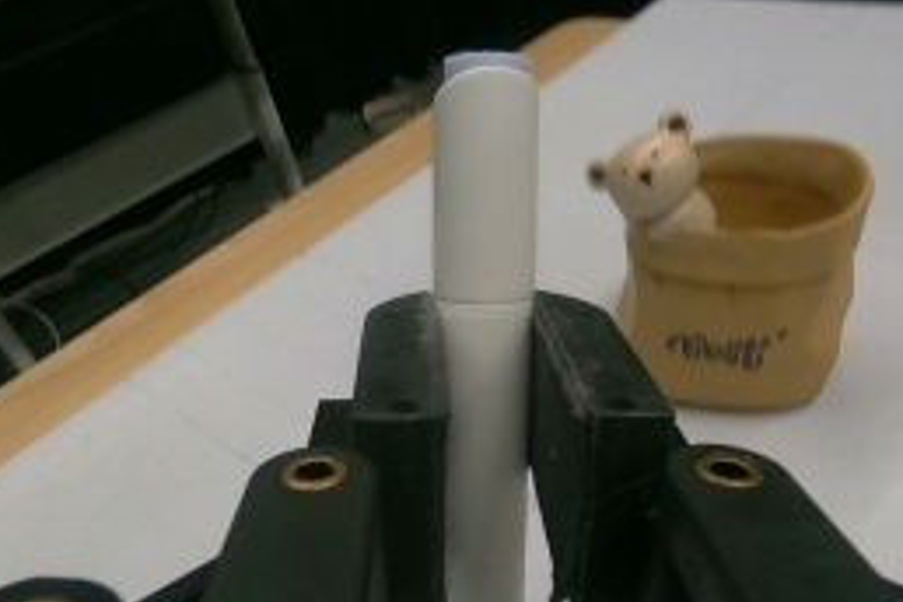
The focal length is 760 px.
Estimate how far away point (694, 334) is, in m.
0.259
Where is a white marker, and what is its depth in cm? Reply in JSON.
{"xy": [488, 92], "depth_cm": 8.8}
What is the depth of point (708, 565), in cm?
6.7
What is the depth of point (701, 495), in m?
0.073
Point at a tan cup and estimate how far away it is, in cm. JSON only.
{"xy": [736, 295], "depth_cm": 24.4}
